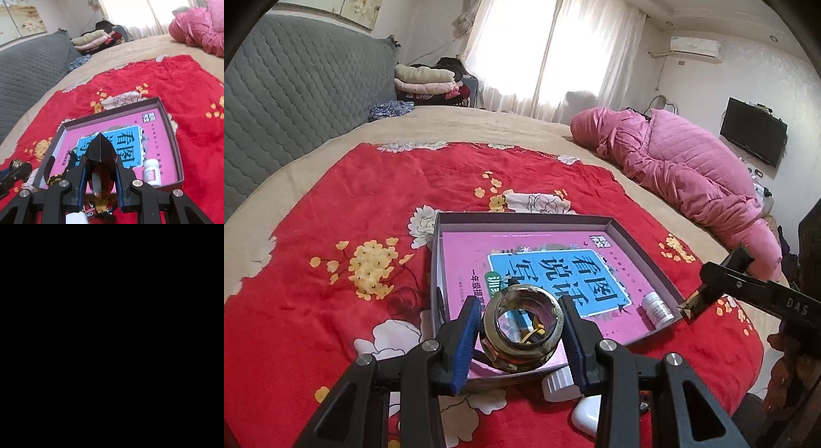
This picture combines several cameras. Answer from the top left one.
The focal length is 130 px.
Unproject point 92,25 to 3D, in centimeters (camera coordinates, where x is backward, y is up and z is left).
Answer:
(-233.8, 181.9, 37.2)

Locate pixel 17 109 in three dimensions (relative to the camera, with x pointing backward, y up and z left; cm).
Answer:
(-75.5, 3.1, 65.6)

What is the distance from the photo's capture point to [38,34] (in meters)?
1.389

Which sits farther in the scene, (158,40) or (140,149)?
(158,40)

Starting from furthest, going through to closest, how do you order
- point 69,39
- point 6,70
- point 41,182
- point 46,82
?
point 69,39 > point 46,82 > point 6,70 > point 41,182

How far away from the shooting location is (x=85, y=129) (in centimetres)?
37.9

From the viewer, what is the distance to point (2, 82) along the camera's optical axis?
68.2 cm

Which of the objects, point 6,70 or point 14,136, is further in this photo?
point 6,70

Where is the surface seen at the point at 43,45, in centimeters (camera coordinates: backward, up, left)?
(-119.0, 75.8, 72.6)

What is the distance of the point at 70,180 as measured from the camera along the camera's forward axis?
76mm

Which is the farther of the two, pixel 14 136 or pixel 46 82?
pixel 46 82

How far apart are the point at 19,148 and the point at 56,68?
1.059m

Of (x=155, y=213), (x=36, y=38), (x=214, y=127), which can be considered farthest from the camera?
(x=36, y=38)

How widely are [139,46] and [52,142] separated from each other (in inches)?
45.50

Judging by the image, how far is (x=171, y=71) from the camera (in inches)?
18.62

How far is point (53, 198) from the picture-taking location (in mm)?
55

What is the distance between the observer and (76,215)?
17.1 centimetres

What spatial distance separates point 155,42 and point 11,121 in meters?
1.346

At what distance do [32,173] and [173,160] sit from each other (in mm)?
355

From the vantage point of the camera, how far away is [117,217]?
16.1 cm

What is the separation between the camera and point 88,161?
0.093 meters

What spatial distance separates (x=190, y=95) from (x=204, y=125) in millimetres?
127

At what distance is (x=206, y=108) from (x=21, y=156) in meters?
0.599
